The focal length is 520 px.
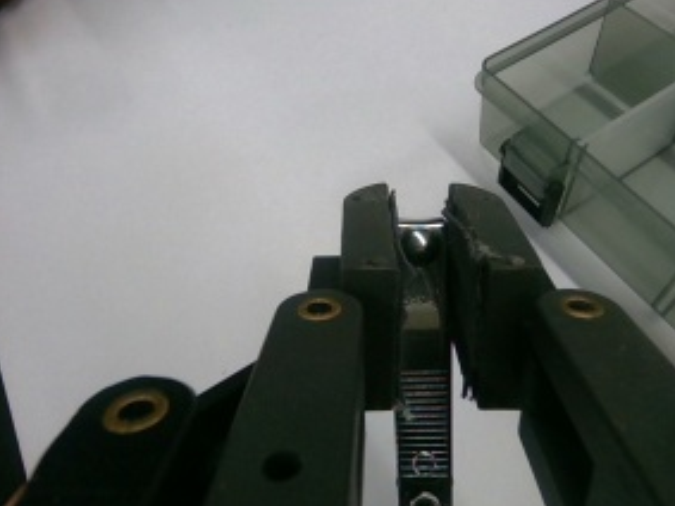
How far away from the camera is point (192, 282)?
203mm

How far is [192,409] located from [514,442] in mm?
121

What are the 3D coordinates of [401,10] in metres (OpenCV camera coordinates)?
(0.034, -0.126, 0.265)

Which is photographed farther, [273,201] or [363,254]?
[273,201]

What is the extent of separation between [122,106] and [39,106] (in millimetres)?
47

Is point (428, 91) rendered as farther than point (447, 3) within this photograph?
No

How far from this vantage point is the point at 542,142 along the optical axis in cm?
16.4

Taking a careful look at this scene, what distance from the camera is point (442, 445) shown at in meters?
0.095

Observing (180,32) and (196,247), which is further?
(180,32)

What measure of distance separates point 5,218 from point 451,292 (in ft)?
0.714

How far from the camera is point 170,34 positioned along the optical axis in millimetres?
287

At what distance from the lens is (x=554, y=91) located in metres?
0.211

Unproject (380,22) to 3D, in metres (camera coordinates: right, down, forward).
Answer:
(0.023, -0.119, 0.263)

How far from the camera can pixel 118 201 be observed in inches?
9.06

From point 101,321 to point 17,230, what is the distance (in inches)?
2.63

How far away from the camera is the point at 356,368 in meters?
0.065

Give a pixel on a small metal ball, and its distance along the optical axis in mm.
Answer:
(420,244), 99 mm

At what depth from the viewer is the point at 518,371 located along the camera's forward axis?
3.21 inches
